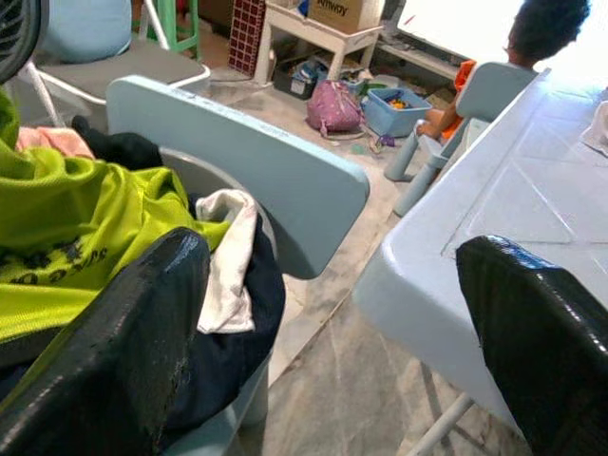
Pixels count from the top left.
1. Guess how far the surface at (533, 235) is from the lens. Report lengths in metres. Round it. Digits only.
0.23
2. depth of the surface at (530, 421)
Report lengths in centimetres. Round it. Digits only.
7
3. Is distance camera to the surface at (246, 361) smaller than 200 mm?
No.
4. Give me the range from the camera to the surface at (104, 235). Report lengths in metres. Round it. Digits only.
0.35
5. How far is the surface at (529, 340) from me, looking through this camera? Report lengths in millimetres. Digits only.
74
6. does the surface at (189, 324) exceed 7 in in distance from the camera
No.
